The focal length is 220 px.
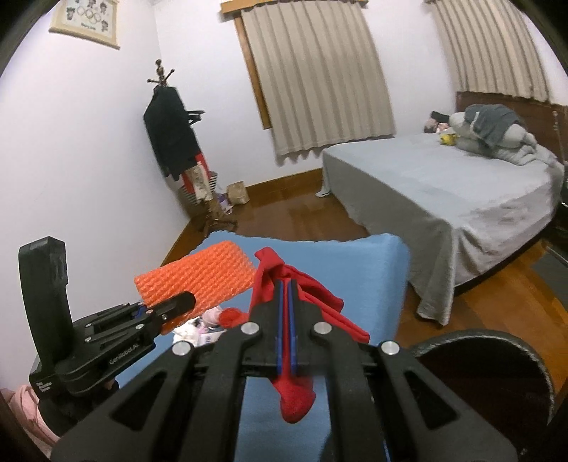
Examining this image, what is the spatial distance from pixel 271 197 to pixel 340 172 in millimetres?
1071

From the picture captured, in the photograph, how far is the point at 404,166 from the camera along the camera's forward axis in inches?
42.88

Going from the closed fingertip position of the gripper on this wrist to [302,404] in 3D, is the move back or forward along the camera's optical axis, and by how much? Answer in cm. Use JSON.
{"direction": "back", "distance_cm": 3.9}

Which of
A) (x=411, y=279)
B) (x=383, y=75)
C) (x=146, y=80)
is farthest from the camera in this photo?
(x=383, y=75)

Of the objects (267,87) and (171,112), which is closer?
(171,112)

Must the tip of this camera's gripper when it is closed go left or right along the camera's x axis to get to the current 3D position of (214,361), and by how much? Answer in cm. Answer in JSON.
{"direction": "left", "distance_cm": 2.5}

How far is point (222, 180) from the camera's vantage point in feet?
8.416

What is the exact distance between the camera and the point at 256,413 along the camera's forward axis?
0.731ft

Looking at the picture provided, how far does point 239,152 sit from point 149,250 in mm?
1606

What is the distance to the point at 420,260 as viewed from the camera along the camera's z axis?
79.8cm

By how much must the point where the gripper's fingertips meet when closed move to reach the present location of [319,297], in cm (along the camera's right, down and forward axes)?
(2.3, 0.8, 1.8)

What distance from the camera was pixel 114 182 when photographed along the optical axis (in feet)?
3.309

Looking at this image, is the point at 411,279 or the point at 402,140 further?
the point at 402,140

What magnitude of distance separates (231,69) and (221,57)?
0.211 meters

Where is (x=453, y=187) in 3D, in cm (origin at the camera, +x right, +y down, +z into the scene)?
(72.4, -20.0, 71.9)

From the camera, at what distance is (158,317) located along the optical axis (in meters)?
0.141

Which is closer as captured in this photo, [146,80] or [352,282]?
[352,282]

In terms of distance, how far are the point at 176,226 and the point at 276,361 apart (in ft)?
6.487

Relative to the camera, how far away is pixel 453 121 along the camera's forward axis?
1230 mm

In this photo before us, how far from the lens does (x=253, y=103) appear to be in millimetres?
2150

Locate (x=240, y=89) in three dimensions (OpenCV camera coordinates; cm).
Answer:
(-51.8, -164.1, 204.3)

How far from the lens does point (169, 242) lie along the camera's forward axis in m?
1.592

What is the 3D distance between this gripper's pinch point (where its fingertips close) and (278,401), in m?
0.225

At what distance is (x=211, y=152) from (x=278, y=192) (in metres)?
0.962

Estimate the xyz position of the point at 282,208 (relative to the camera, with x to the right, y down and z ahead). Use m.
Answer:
(-0.034, -0.258, 2.214)

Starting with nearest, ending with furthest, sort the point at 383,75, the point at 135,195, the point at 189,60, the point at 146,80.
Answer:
1. the point at 135,195
2. the point at 146,80
3. the point at 189,60
4. the point at 383,75

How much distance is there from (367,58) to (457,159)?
1.817 m
